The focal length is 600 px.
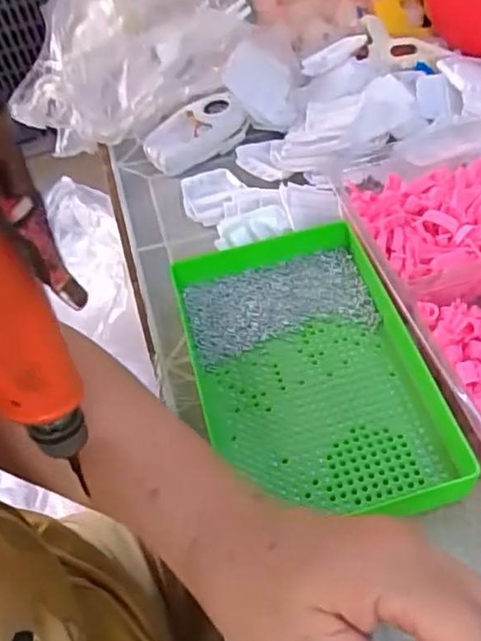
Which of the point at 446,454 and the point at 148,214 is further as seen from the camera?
the point at 148,214

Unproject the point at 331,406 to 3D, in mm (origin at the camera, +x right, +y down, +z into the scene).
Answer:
(63, 60, 407)

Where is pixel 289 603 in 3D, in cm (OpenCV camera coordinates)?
(1.7, 9.6, 19.7)

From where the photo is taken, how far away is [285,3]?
72.9 cm

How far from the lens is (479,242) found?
46.4 cm

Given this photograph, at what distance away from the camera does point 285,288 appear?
48.3 centimetres

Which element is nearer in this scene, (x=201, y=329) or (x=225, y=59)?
(x=201, y=329)

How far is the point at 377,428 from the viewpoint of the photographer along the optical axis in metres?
0.39

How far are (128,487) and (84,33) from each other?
2.103ft

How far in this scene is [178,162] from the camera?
2.054 ft

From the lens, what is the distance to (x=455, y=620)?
0.18 meters

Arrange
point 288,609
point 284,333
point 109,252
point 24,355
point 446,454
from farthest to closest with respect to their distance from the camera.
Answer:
point 109,252 → point 284,333 → point 446,454 → point 24,355 → point 288,609

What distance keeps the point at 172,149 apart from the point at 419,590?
0.52 metres

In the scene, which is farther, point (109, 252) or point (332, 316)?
point (109, 252)

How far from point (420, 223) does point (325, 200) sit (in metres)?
0.11

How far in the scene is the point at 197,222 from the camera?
1.888 feet

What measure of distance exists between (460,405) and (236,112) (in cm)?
40.9

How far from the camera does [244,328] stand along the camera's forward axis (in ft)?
1.52

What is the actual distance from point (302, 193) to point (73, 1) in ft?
1.20

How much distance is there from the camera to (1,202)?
0.19 meters

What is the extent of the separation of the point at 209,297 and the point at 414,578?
1.066 feet

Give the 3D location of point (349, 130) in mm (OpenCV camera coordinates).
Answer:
(106, -179, 585)

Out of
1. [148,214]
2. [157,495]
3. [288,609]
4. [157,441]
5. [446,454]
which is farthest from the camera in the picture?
[148,214]
